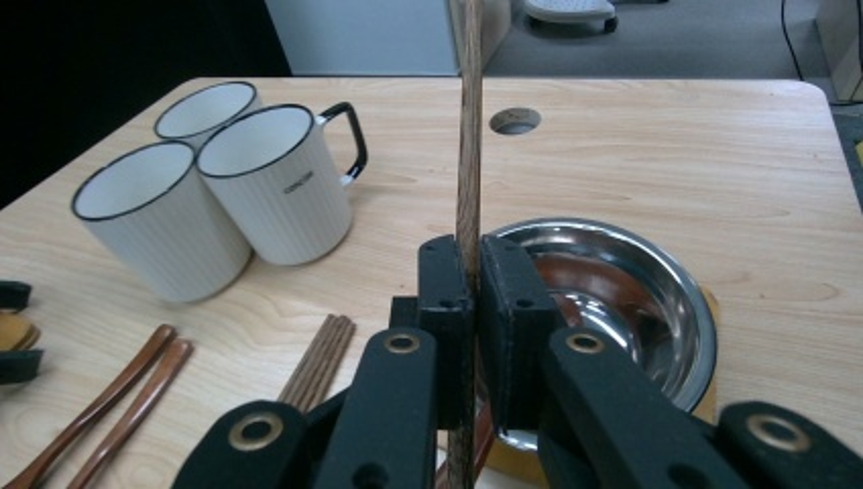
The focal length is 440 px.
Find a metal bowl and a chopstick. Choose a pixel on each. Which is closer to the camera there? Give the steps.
Metal bowl: pixel (623, 290), depth ≈ 24.5 cm
Chopstick: pixel (182, 349), depth ≈ 30.6 cm
Depths: 24.5 < 30.6
Closer: metal bowl
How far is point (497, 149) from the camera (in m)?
0.41
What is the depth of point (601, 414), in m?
0.05
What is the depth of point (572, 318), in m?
0.25
